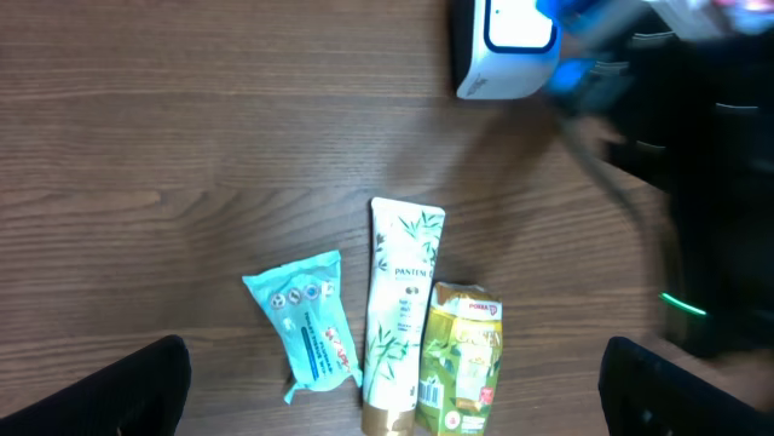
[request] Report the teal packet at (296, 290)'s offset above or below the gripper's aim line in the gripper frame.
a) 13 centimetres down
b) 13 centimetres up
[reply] a
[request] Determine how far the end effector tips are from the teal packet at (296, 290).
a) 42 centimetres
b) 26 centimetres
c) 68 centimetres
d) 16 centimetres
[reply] b
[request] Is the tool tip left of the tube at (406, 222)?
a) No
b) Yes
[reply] b
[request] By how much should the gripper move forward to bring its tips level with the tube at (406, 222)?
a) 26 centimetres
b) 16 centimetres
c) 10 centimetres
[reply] a
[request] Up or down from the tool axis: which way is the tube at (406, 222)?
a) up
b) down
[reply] b
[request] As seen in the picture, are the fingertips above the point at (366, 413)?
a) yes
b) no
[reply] a
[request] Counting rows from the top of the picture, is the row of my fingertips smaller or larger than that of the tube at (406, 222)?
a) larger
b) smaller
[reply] a
